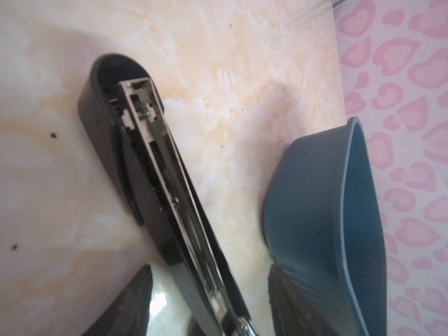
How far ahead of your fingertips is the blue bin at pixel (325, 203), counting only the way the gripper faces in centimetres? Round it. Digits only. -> 4
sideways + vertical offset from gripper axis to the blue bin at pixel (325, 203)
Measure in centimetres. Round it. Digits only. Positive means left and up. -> [-8, 1]
